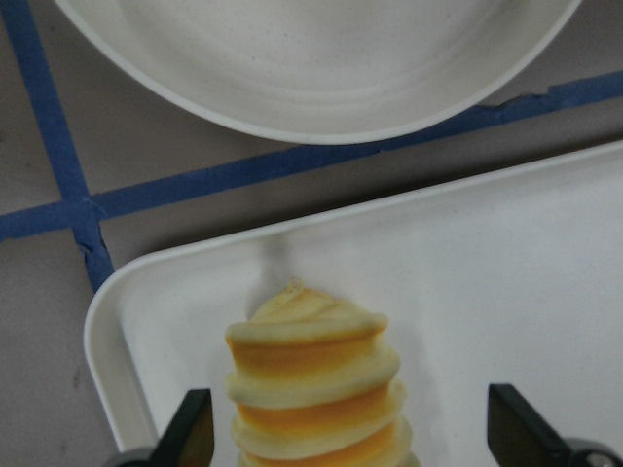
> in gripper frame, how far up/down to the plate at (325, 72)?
Up: 4.5 inches.
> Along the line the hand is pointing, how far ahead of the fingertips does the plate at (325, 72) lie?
Roughly 0.6 inches.
